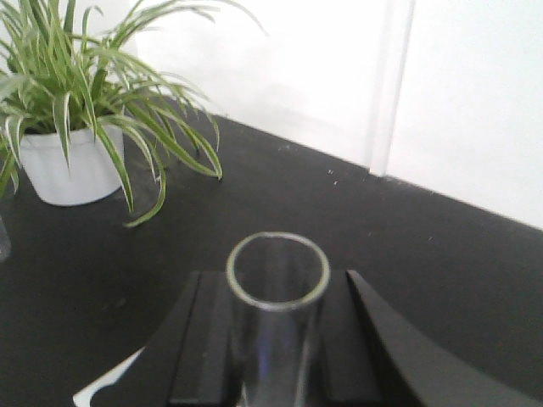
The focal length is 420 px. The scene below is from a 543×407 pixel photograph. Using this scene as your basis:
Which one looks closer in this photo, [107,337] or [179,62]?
[107,337]

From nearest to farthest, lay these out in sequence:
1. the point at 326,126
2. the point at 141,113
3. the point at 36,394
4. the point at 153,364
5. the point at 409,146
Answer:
the point at 153,364 < the point at 36,394 < the point at 141,113 < the point at 409,146 < the point at 326,126

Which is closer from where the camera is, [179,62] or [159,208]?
[159,208]

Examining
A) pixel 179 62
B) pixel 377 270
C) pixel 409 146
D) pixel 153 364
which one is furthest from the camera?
pixel 179 62

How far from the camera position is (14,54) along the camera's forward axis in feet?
1.985

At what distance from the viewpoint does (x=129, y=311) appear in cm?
49.5

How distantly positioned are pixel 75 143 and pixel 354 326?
24.10 inches

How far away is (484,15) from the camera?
1.867 feet

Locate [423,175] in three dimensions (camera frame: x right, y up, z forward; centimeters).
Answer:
(26.3, 2.4, 72.3)

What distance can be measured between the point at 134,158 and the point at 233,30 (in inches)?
13.20

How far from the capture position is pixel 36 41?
611mm

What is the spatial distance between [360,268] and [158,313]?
0.860 ft

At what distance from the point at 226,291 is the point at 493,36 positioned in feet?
1.993

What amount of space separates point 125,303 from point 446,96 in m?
0.542

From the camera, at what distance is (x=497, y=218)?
0.653 meters

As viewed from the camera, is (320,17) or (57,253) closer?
(57,253)

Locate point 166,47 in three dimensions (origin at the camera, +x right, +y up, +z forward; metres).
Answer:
(-0.259, 0.356, 1.046)

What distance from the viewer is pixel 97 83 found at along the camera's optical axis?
0.599 m

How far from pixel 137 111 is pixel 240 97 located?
1.095 ft

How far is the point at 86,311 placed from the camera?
49.6 centimetres

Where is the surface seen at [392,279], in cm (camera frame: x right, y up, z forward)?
(15.6, -11.5, 54.1)

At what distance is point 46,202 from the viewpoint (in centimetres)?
68.9

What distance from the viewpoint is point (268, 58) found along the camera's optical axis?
2.775ft
